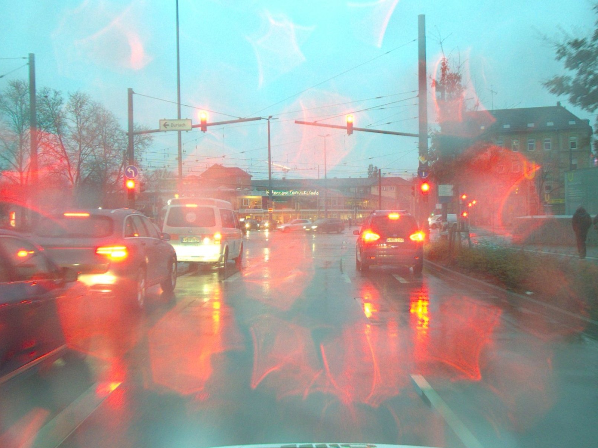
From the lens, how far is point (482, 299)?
16.1 meters

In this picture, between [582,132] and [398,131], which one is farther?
[398,131]

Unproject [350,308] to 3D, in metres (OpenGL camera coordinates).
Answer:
(1.46, -2.31, -17.22)

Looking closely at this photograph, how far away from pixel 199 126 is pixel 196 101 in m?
1.10

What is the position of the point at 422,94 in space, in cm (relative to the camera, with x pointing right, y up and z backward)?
(590, 590, -2876)

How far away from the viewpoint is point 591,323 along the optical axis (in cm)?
878

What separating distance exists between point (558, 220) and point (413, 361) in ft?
33.7

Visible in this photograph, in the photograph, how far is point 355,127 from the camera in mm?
28746

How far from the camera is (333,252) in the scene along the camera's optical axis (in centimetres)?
1749

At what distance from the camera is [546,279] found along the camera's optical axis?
37.4 feet

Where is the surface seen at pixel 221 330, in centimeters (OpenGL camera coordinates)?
(-224, -293, -1740)

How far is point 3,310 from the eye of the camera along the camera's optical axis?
4.46 meters

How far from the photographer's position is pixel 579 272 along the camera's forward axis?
40.0 ft

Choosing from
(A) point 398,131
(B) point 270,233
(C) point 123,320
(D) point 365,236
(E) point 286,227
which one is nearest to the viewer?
(C) point 123,320

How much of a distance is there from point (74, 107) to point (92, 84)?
1242 millimetres

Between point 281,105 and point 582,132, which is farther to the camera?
point 281,105

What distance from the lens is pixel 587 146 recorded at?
928cm

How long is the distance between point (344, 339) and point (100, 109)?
2241cm

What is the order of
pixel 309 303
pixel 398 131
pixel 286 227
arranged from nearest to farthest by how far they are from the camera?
pixel 309 303 → pixel 398 131 → pixel 286 227

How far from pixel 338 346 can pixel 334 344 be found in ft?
0.36

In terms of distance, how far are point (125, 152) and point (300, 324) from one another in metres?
21.1

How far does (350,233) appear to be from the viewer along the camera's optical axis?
17532 mm

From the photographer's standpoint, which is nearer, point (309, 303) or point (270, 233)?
point (309, 303)
